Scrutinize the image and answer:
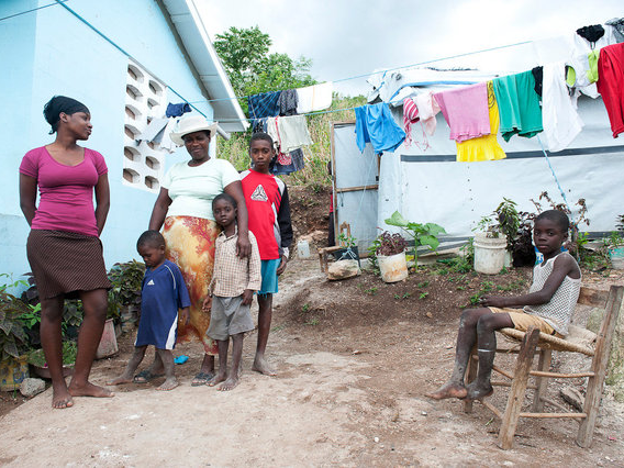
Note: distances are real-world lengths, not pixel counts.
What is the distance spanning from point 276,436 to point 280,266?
52.9 inches

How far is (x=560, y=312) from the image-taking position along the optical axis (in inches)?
93.5

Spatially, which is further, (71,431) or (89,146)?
(89,146)

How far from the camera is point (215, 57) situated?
7230 millimetres

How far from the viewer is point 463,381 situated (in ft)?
7.56

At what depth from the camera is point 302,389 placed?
279 centimetres

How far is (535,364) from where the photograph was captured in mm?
3242

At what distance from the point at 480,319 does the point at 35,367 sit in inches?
118

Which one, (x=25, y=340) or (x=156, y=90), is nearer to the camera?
(x=25, y=340)

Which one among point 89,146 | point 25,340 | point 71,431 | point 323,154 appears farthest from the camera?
point 323,154

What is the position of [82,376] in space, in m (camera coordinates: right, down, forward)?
(-1.34, 0.83, 2.62)

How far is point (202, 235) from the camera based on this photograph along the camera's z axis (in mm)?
2974

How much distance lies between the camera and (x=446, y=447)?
2.06 meters

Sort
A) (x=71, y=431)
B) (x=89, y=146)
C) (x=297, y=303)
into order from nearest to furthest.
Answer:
(x=71, y=431), (x=89, y=146), (x=297, y=303)

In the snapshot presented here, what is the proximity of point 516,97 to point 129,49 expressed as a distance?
4733 mm

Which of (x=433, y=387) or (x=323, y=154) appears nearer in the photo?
(x=433, y=387)

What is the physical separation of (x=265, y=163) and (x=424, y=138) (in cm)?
444

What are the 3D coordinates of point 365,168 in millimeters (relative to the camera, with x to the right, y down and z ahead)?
(1030, -1264, 8638)

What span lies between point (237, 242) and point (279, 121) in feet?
16.6

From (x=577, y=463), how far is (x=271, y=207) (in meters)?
2.27

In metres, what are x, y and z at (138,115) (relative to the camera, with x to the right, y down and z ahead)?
(-2.23, -1.52, 5.76)

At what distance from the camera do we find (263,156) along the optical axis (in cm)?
315

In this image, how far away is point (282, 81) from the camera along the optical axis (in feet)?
50.8
